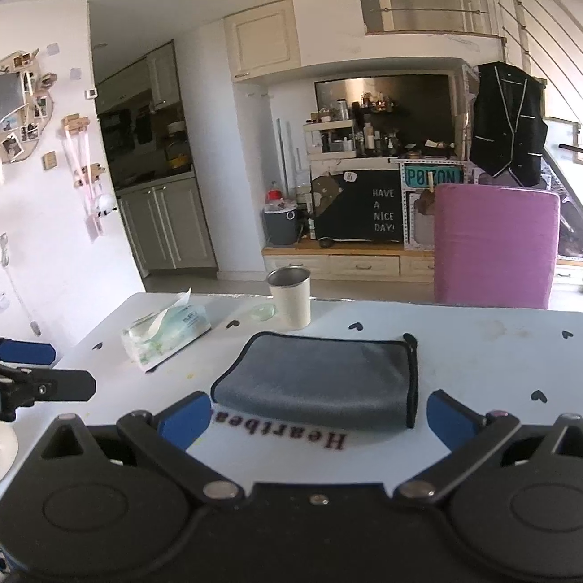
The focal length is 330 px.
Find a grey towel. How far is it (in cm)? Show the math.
Position in the image: (315, 381)
Edge pixels: (218, 379), (417, 382)
Apparent size = sqrt((417 - 218)^2 + (382 - 379)^2) = 199 px
Physical size ≈ 30.6 cm
Depth = focal length * physical size / apparent size = 330 * 30.6 / 199 = 50.7 cm
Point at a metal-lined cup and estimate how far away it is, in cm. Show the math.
Position in the image: (288, 284)
Edge pixels: (288, 266), (288, 324)
Apparent size = 324 - 266 = 58 px
Physical size ≈ 11.2 cm
Depth = focal length * physical size / apparent size = 330 * 11.2 / 58 = 63.7 cm
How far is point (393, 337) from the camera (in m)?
0.593
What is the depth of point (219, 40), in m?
1.568
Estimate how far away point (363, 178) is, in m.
2.001
